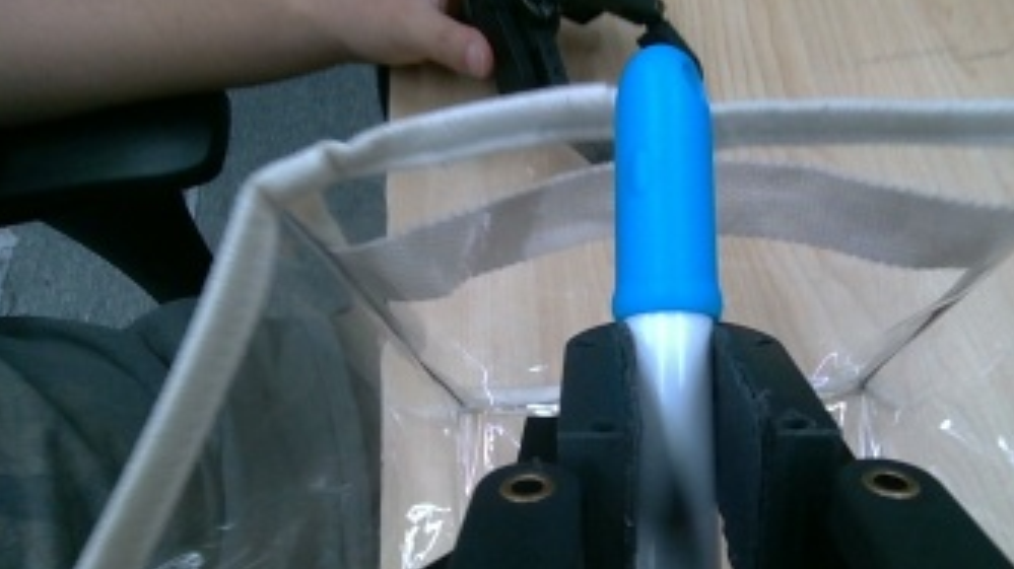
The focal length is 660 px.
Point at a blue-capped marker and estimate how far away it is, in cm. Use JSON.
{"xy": [668, 269], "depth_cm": 11.5}
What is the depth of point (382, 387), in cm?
33.4
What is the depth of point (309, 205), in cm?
13.9
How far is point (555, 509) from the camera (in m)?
0.069
